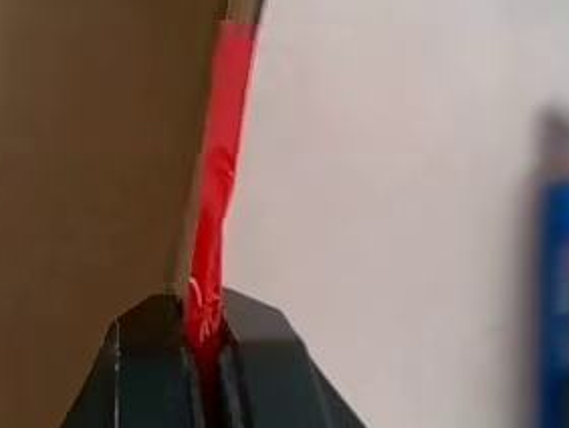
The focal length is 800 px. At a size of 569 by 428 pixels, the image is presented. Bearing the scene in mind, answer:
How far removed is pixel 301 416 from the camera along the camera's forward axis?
0.220 ft

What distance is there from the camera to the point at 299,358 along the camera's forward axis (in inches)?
2.88

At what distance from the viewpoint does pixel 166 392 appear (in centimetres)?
6.8

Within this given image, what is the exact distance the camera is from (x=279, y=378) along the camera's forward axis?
0.070 meters

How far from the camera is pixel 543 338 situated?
188 mm

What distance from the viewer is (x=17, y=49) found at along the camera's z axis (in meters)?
0.143

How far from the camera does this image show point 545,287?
0.626 feet

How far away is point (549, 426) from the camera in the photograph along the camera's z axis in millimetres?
181

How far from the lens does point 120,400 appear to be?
0.217ft
